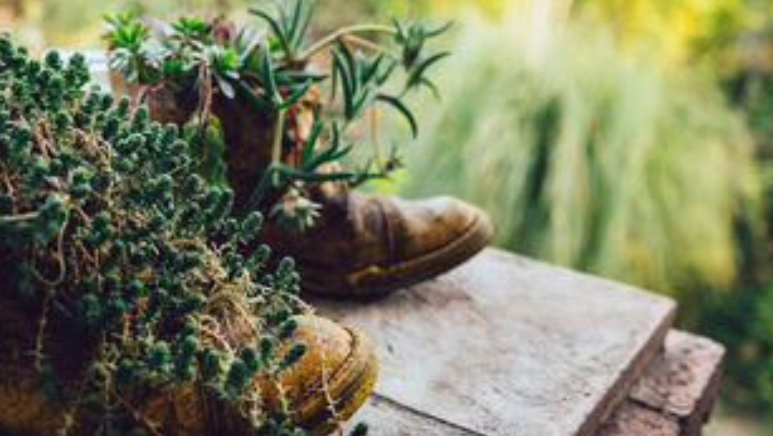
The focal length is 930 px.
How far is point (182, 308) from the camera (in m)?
0.426
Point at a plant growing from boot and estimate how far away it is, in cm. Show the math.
Position in the image: (285, 86)
Opposite edges: (107, 44), (416, 119)
Size in the image = sqrt((416 - 107)^2 + (119 - 44)^2) = 318 px
Actual size: about 20.3 cm
Distance from the camera = focal length * actual size / size in the image = 930 * 20.3 / 318 = 59.4 cm
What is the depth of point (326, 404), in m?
0.431
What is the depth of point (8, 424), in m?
0.413
